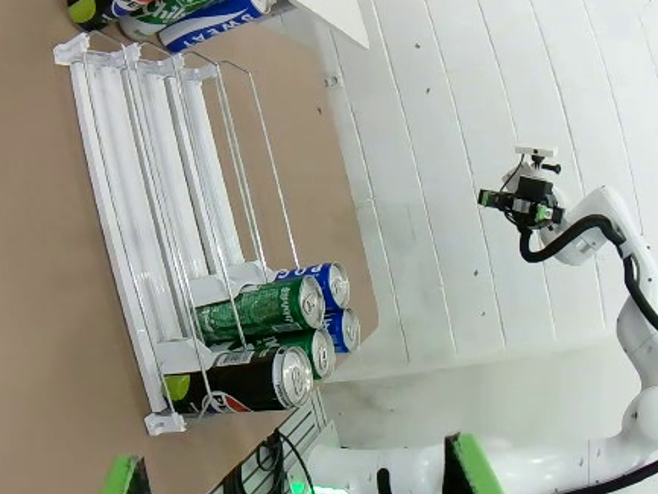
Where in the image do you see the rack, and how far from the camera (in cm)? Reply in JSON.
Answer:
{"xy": [155, 145], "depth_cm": 56.1}

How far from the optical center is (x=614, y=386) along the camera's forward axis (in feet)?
6.025

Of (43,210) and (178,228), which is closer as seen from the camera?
(43,210)

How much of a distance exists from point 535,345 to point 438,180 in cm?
71.7

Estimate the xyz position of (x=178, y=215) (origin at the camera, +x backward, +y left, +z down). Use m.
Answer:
(-0.577, 0.161, -0.036)

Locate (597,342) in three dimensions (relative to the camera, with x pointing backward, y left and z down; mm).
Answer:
(-1857, -999, 339)

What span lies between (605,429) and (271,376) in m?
1.896

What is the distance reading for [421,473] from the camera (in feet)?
3.027

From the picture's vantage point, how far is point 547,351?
1921mm

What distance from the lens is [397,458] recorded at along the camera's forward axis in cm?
96.2

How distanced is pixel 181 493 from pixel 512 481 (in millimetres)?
579

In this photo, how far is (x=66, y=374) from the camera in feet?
1.334

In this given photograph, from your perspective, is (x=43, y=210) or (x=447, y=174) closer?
(x=43, y=210)

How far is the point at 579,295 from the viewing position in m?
1.870

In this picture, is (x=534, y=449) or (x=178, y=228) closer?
(x=178, y=228)

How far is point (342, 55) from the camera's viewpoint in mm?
2093

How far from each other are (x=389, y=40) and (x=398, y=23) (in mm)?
75

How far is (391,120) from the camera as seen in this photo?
2058mm
